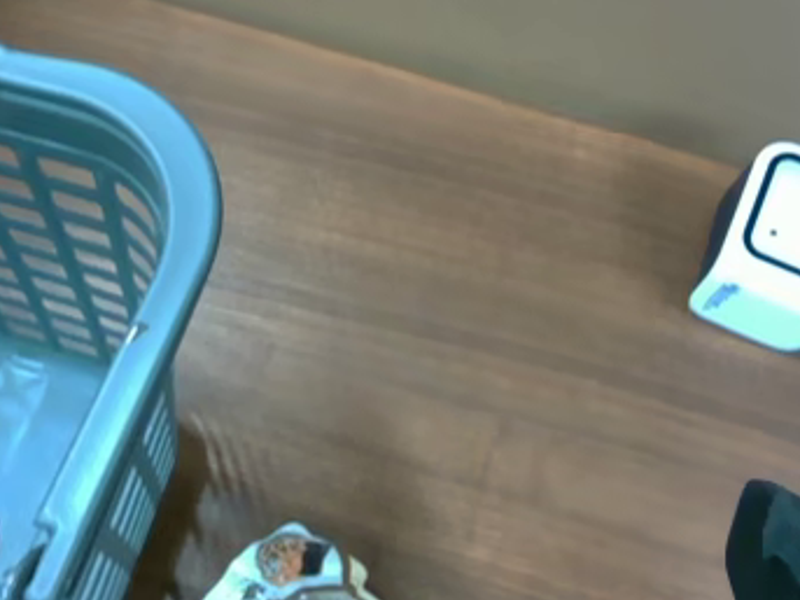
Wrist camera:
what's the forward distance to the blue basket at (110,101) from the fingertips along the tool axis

around 20.5 centimeters

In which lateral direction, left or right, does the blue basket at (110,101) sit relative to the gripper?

left

